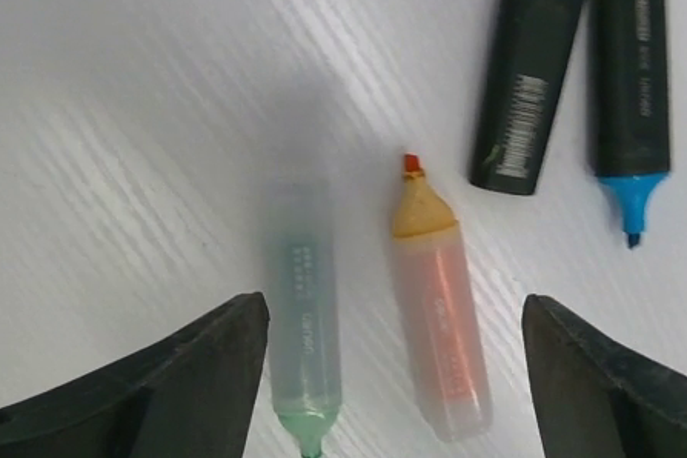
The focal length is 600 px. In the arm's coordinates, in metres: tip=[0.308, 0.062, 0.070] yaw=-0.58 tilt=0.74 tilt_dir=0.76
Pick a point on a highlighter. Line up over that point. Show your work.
Highlighter: at (429, 248)
Spot straight below the gripper: (365, 259)
Gap right in the image ≈ 0.020 m
Gap up in the image ≈ 0.006 m
Image right, in the arm's axes = (cos(yaw), sin(yaw)) = (cos(-0.58), sin(-0.58)) = (0.836, -0.548)
Image up, in the arm's axes = (-sin(yaw), cos(yaw)) = (0.548, 0.836)
Move = gap right × image right + gap up × image up = 0.020 × (0.836, -0.548) + 0.006 × (0.548, 0.836) = (0.020, -0.006) m
Target = tip + move = (0.308, 0.062) + (0.020, -0.006) = (0.328, 0.056) m
Length of the move = √(0.020² + (-0.006)²) = 0.021 m
Lined up already (within 0.02 m)? 0.021 ≥ 0.02, so no
